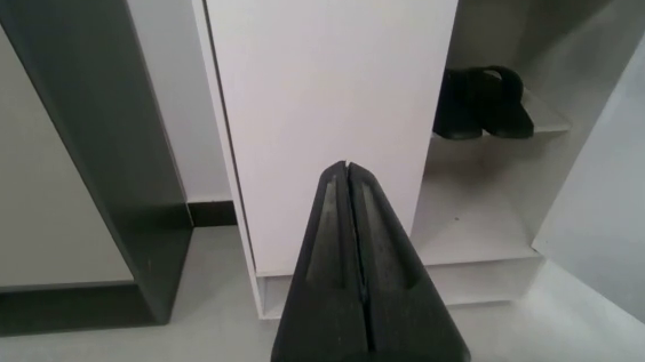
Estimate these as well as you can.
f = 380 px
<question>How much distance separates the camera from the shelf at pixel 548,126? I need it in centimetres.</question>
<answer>57.3 centimetres</answer>
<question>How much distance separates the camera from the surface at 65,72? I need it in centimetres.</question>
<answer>44.3 centimetres</answer>
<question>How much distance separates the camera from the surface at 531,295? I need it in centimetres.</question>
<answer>75.7 centimetres</answer>
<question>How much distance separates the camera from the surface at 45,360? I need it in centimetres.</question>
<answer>64.2 centimetres</answer>
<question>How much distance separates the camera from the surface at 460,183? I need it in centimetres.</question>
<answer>78.6 centimetres</answer>
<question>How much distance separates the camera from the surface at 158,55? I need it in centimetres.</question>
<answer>65.5 centimetres</answer>
